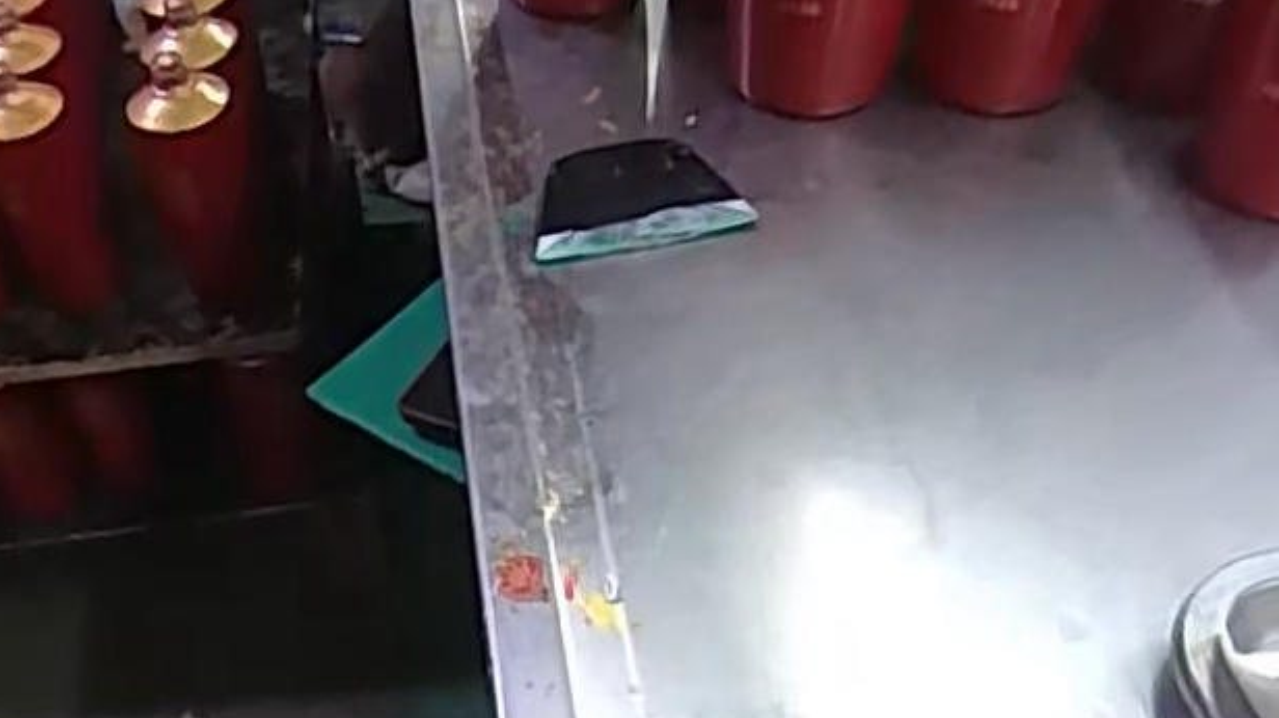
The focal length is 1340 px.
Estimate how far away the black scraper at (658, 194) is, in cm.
57.5
